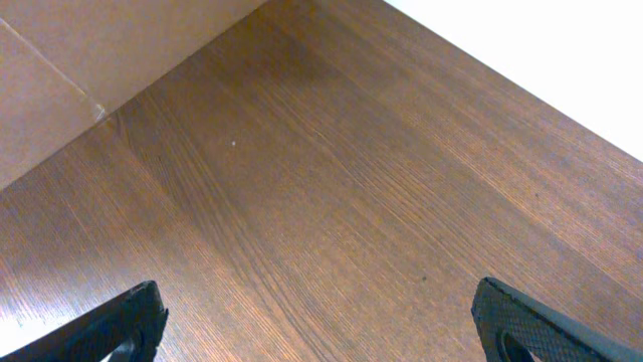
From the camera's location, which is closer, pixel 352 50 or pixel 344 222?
pixel 344 222

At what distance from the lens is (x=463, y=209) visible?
37.2cm

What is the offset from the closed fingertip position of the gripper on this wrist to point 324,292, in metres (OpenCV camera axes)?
(0.002, 0.082, 0.248)

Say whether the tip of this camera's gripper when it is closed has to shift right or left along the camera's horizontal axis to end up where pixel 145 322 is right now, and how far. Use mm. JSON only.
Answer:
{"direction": "left", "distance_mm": 46}

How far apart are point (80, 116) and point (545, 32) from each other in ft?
1.90

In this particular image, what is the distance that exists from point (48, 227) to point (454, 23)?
1.918ft

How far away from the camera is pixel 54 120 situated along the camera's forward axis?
39.9 centimetres

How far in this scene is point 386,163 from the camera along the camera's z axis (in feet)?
1.31

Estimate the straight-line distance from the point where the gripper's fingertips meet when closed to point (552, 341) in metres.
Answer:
0.06

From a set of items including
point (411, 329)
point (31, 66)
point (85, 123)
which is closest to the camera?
point (411, 329)

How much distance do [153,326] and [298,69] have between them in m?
0.42

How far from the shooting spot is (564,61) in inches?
14.76

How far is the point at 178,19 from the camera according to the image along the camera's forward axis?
435 mm

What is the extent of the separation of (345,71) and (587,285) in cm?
37.8

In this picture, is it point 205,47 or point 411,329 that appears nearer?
point 411,329

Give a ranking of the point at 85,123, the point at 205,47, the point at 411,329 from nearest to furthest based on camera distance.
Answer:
the point at 411,329 → the point at 85,123 → the point at 205,47

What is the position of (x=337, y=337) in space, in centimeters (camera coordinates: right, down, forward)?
(1.4, 15.6, 32.6)

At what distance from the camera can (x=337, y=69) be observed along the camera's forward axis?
1.514ft

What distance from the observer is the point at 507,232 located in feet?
1.18

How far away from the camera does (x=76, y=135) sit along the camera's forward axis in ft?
1.42

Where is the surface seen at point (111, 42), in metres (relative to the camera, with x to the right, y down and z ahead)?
(-0.257, -0.168, 0.390)

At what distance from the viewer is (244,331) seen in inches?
13.07

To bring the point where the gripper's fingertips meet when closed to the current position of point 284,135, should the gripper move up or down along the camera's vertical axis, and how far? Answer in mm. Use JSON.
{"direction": "up", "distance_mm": 94}

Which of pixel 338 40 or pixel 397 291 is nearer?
pixel 397 291

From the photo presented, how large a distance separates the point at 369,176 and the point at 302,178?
80 millimetres

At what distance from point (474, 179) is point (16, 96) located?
52.5cm

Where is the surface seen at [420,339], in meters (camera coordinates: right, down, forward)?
(0.096, 0.156, 0.321)
